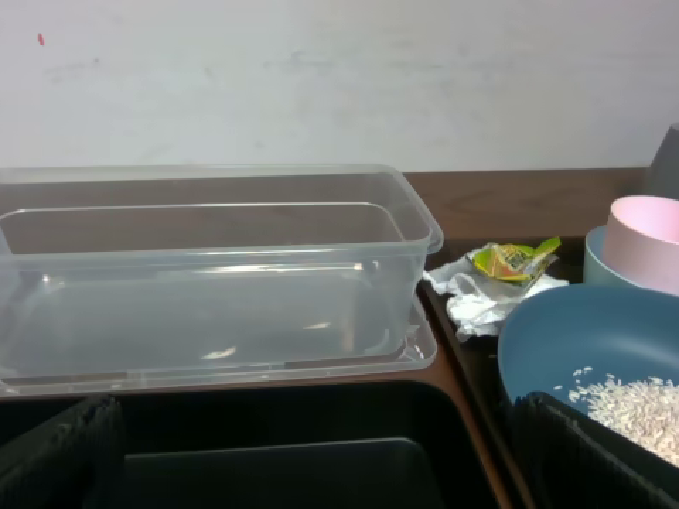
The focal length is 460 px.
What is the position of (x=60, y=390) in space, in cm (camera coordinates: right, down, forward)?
(-17.8, 8.7, 28.1)

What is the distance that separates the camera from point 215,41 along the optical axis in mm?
505

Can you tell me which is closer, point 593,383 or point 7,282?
point 7,282

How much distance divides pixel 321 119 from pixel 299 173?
0.758 feet

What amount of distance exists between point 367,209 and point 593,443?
31.6cm

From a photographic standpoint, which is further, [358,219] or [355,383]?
[358,219]

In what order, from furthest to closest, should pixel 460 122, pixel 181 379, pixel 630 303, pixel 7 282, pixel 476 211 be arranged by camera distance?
pixel 460 122 → pixel 476 211 → pixel 630 303 → pixel 181 379 → pixel 7 282

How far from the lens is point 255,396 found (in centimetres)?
24.9

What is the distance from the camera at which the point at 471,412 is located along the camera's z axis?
294 millimetres

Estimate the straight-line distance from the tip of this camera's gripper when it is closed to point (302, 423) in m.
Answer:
0.18

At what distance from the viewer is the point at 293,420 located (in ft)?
0.85

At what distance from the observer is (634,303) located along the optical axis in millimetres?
332

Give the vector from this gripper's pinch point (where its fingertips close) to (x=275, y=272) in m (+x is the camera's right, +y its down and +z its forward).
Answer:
(-0.033, -0.023, 0.178)

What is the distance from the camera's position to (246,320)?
0.952 ft

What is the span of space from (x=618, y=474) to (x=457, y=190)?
1.797 ft

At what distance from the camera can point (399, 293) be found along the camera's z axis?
30.0 cm

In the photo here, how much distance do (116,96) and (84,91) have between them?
3.5 cm

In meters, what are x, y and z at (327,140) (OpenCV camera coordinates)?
(-0.016, -0.145, 0.586)

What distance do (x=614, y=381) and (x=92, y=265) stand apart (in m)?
0.34

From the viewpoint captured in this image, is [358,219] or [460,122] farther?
[460,122]

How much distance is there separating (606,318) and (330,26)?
1.342 ft

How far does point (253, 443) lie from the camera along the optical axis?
0.862 feet

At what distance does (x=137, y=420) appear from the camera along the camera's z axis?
0.24 metres

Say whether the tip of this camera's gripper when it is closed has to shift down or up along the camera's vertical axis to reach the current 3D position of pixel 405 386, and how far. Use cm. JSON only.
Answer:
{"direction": "down", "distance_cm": 3.9}

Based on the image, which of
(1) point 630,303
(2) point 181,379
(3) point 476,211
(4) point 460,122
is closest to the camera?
(2) point 181,379

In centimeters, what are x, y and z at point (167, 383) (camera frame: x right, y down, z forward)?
(-11.1, 8.4, 29.1)

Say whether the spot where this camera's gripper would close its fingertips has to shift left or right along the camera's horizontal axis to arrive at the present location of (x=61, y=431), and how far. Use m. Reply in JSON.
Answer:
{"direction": "left", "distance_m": 0.041}
